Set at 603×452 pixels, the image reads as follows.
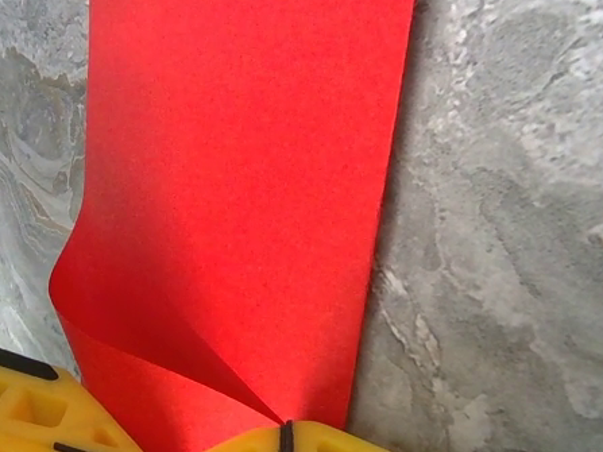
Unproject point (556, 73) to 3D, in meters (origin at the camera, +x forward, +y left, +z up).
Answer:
(0.067, -0.031, 0.019)

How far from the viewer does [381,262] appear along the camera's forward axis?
0.085 m

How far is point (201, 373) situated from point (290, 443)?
0.035 m

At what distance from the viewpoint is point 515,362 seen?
0.238 ft

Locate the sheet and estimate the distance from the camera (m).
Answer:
(252, 105), 0.095 m

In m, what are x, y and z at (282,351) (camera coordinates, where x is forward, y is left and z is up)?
(0.096, 0.004, -0.023)

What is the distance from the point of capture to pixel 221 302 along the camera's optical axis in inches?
4.12

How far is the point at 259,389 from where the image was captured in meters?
0.101

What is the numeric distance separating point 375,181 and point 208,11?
0.048 m

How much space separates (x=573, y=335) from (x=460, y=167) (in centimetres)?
2.7

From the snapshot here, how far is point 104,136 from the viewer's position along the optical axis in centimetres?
12.8

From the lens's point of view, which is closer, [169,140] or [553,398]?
[553,398]

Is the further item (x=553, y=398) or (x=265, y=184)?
(x=265, y=184)

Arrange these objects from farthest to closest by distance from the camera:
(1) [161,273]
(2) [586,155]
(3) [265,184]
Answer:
(1) [161,273] > (3) [265,184] > (2) [586,155]

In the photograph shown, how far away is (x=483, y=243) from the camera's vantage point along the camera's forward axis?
0.244 ft

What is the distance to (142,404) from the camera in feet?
0.382

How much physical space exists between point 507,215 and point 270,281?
43 mm

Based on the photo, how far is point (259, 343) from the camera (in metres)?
0.099
